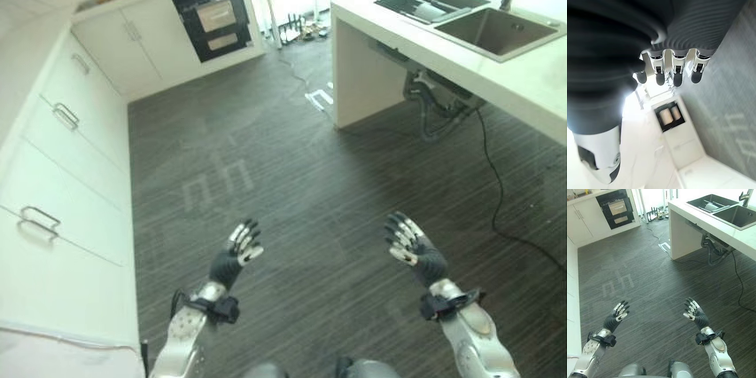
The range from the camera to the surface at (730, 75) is 1055 millimetres.
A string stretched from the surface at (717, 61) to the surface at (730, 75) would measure 192 millimetres.
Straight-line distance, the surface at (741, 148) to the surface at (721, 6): 1538 millimetres.
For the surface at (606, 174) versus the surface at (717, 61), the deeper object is the surface at (717, 61).
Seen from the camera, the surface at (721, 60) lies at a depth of 1101 millimetres.
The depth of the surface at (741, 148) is 1222 millimetres.
